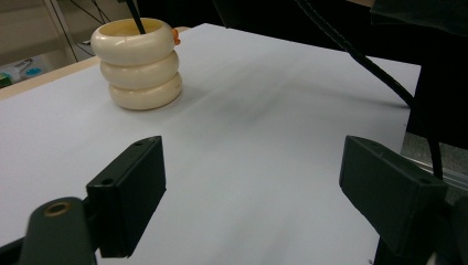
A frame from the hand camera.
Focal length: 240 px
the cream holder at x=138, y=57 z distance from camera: 282mm
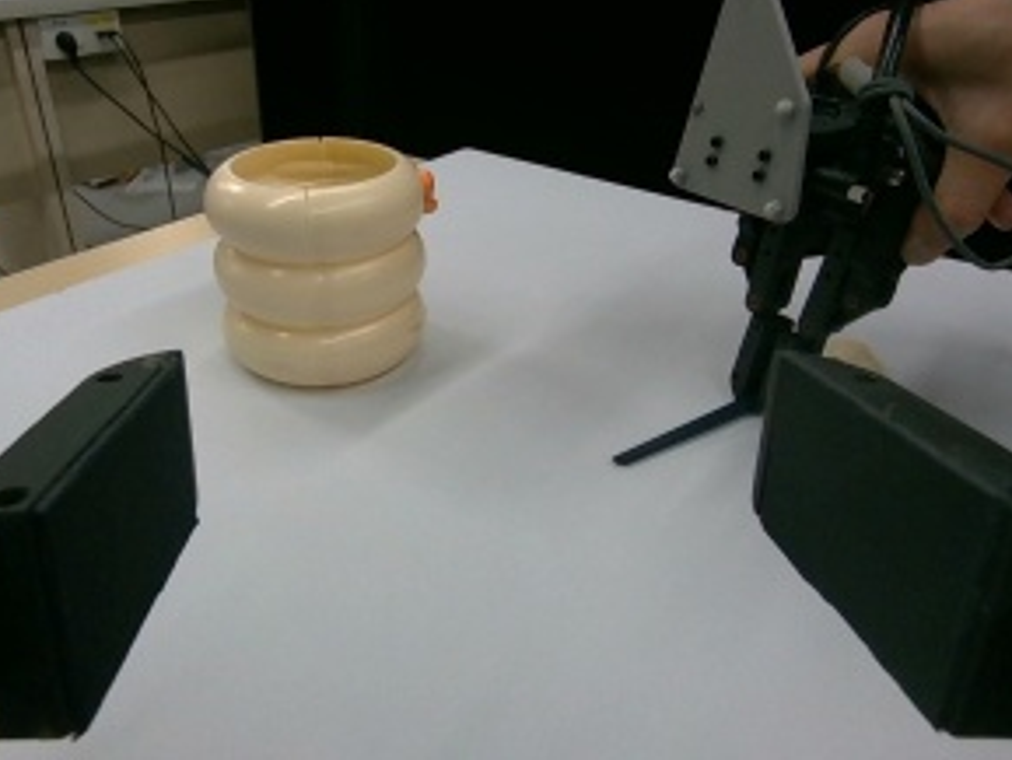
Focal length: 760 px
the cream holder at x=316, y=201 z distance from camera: 322mm
